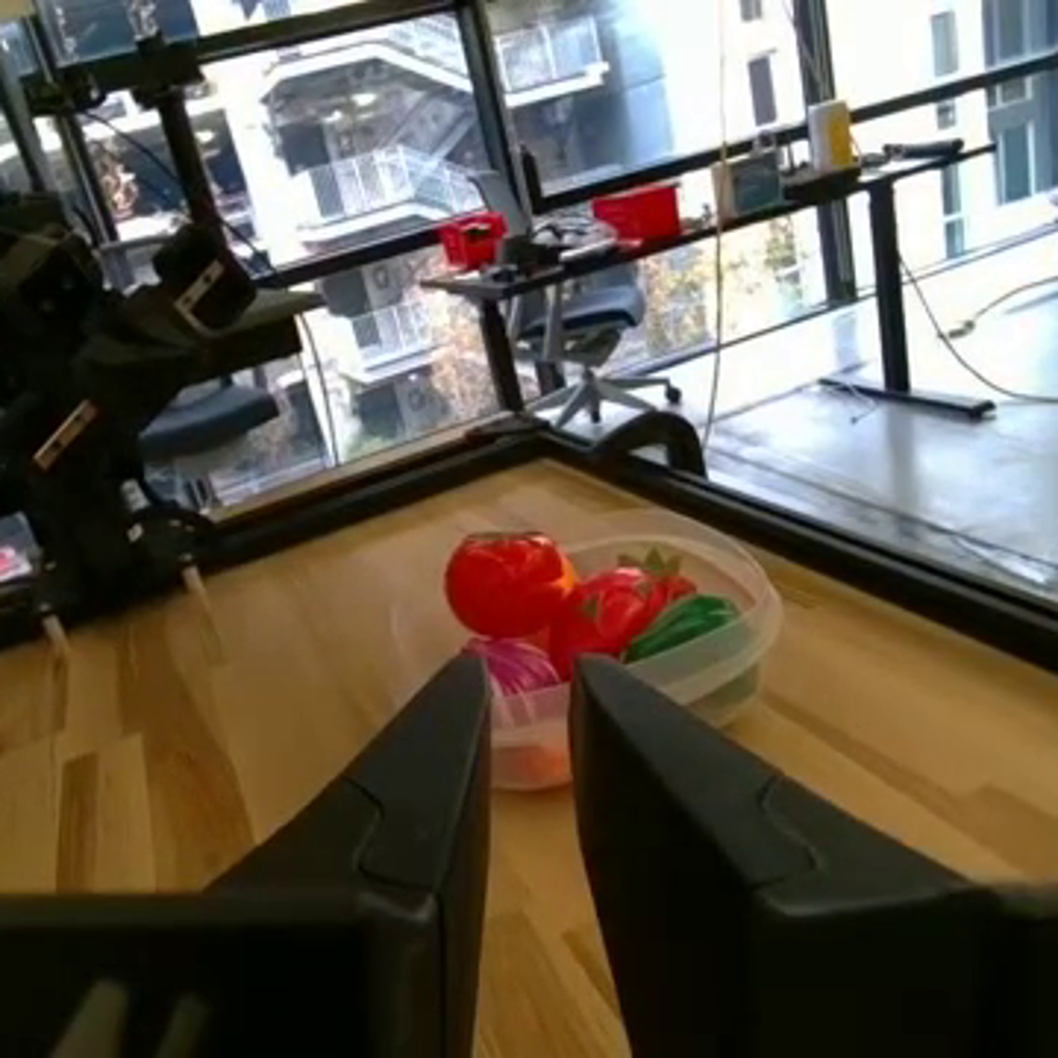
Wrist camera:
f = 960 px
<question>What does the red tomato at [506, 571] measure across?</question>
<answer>~5.9 cm.</answer>
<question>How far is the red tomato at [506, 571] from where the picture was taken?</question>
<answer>~42.8 cm.</answer>
